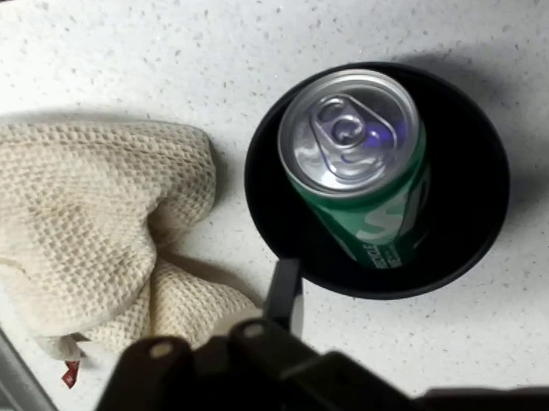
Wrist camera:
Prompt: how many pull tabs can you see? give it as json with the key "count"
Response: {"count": 1}

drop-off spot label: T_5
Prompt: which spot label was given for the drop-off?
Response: T_5

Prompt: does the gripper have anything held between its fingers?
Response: nothing that i can see

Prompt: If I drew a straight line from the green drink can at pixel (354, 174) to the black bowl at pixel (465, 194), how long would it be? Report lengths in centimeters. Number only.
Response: 7.5

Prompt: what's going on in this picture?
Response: a green drink can sits in a round black bowl on a speckled white surface, with a crumpled beige cloth to the left and a dark gripper at the bottom.

